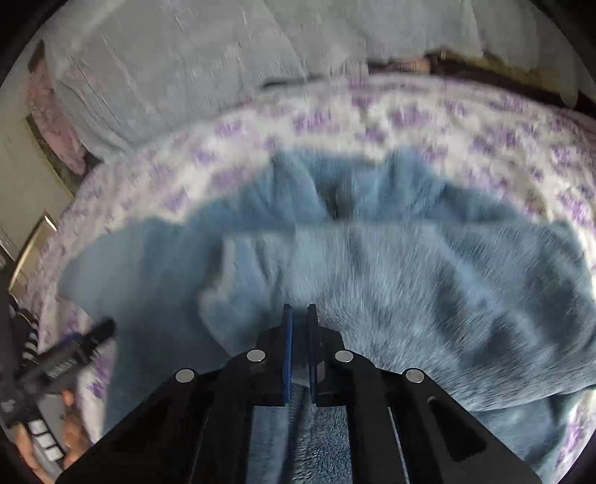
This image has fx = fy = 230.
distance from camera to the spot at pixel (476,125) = 8.9 inches
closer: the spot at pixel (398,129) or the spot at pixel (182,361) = the spot at pixel (182,361)
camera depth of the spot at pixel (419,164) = 6.8 inches
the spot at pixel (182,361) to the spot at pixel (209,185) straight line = 9.5 inches
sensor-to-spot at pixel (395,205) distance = 6.4 inches
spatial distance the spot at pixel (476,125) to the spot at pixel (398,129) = 5.4 inches
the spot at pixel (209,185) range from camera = 11.6 inches
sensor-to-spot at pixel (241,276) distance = 5.6 inches
